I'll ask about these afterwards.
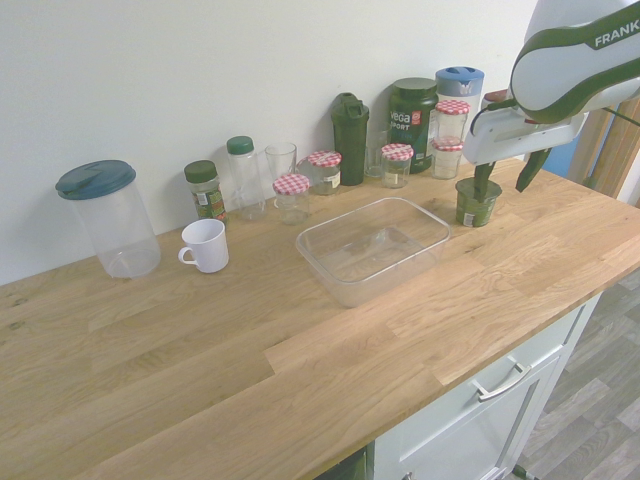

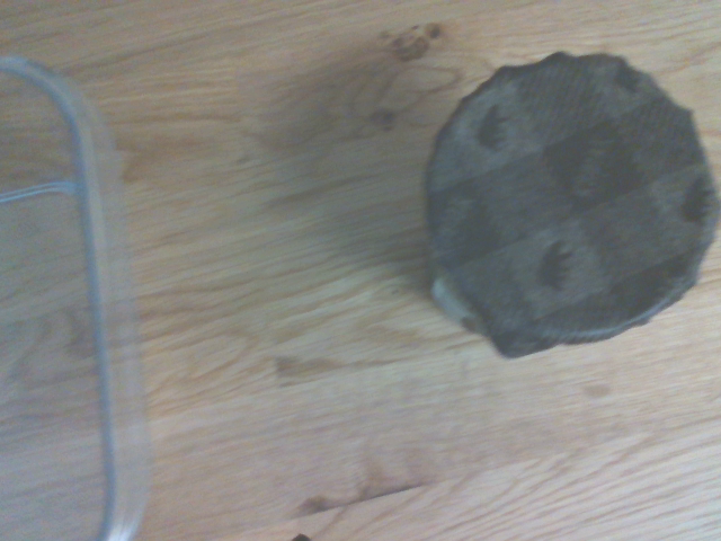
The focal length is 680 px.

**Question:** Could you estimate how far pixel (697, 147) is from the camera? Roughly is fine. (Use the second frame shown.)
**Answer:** 23 centimetres

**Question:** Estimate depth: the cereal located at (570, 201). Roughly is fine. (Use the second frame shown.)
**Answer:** 22 centimetres

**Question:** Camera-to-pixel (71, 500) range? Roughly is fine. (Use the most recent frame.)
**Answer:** 28 centimetres

